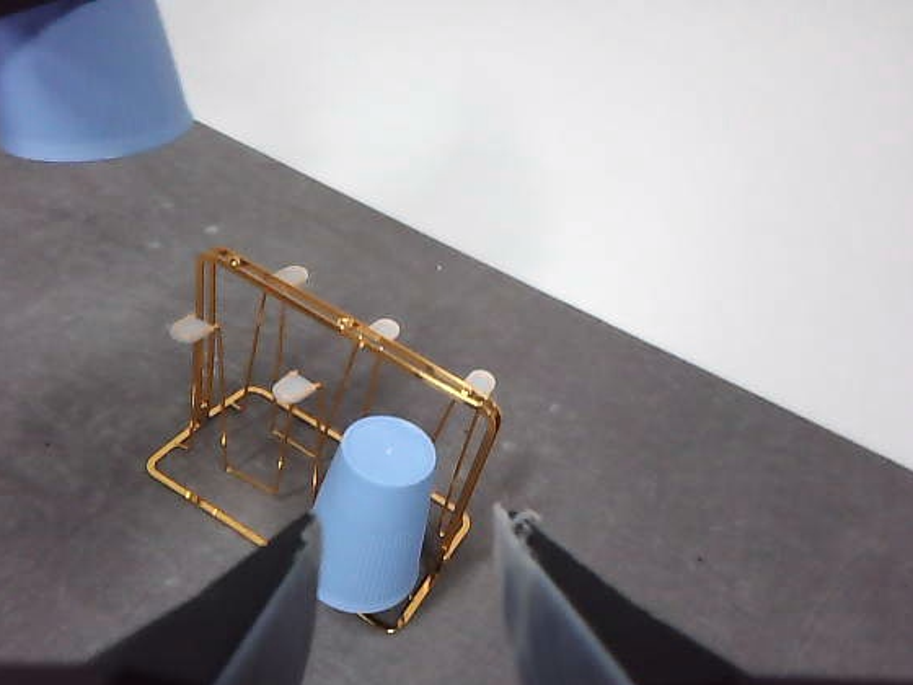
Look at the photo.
The length of the racked cup @ 372,514 is about 128 millimetres.
The racked cup @ 372,514 and the cup rack @ 240,426 sit about 228 millimetres from each other.
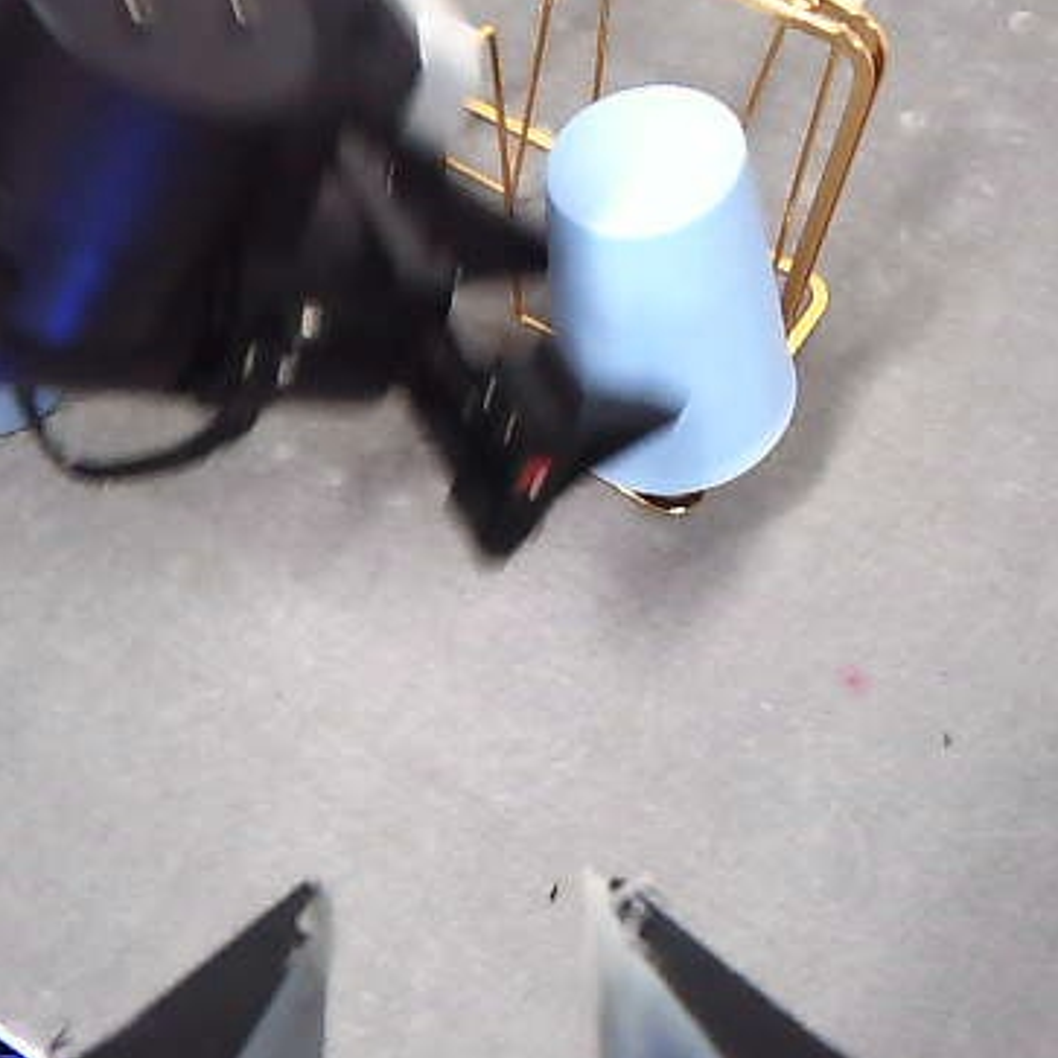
The length of the cup @ 677,272 is about 135 millimetres.
